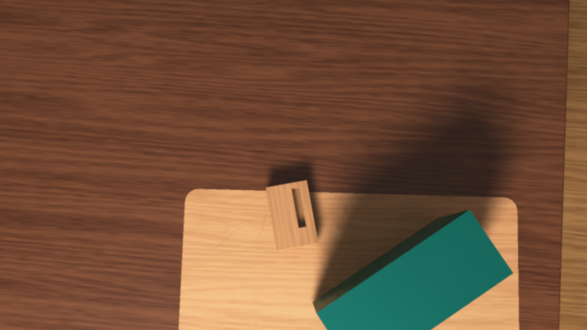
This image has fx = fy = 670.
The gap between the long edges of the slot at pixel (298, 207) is 0.3 in.
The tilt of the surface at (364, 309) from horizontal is 0 degrees.
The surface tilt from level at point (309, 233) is 0 degrees.
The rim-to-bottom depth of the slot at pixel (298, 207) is 0.5 in.
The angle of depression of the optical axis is 82 degrees.
